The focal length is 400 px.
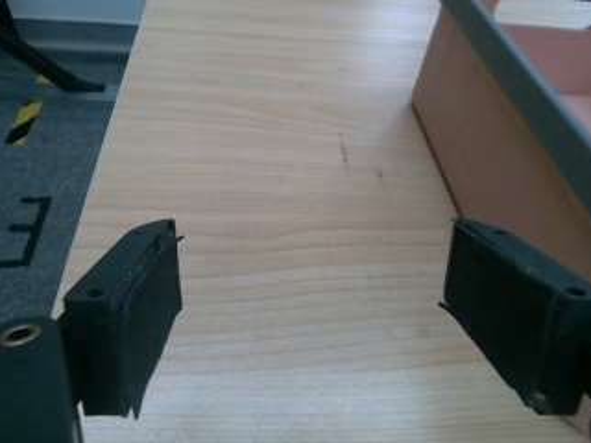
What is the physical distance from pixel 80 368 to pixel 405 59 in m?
0.347

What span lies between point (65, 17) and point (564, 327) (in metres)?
1.564

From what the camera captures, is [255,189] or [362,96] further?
[362,96]

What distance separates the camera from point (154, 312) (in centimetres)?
8.1

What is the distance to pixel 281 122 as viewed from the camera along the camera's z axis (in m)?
0.270

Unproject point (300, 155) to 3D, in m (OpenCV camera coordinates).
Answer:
(0.002, -0.041, 0.251)

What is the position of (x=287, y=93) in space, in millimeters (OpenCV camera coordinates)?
(-7, -93, 292)

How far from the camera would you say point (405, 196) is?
24.2 centimetres

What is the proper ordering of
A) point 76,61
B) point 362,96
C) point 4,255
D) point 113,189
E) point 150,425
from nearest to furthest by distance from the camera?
1. point 150,425
2. point 113,189
3. point 362,96
4. point 4,255
5. point 76,61

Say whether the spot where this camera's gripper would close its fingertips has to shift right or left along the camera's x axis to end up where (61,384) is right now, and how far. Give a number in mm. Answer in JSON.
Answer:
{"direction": "left", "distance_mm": 34}

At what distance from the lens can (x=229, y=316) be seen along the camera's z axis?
179 millimetres

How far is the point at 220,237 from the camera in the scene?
0.205 meters

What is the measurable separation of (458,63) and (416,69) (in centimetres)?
11.4

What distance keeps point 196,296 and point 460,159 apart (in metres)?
0.163

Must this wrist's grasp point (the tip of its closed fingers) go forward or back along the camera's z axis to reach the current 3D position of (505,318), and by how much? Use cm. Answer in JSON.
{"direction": "back", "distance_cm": 3.1}

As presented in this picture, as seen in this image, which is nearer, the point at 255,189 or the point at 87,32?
the point at 255,189

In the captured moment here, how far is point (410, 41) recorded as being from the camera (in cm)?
36.8

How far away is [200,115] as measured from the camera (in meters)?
0.264

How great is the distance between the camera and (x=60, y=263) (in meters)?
0.814

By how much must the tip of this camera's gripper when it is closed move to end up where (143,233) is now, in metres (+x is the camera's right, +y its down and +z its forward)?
(-0.037, -0.005, -0.026)

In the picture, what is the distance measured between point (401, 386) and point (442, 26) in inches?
8.16

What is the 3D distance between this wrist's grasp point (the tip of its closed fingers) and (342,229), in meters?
0.108

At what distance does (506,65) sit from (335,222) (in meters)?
0.108

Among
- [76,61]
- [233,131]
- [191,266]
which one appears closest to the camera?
[191,266]

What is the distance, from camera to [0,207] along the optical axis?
87.6 cm

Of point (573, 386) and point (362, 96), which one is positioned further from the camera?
point (362, 96)

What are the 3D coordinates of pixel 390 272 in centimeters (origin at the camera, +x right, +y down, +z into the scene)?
(4.8, 2.6, 20.6)
